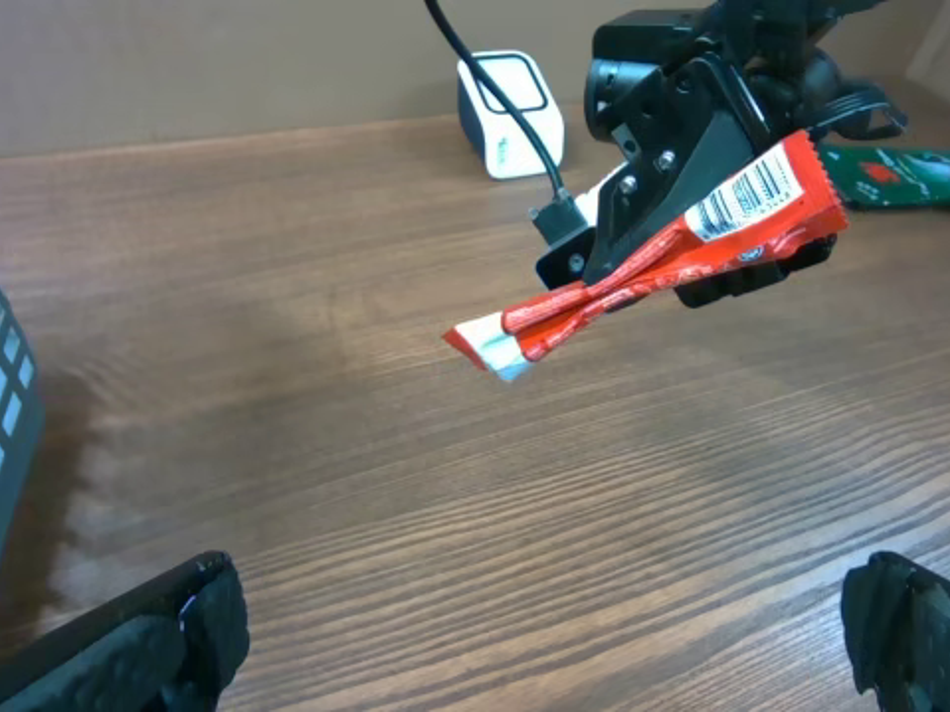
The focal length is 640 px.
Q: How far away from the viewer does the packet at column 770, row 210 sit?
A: 18.8 centimetres
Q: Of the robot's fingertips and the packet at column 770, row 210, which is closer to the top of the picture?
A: The packet at column 770, row 210
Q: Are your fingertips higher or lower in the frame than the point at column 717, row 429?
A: Lower
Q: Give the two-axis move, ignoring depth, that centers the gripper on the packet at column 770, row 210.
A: Right by 6.5 centimetres; up by 2.8 centimetres
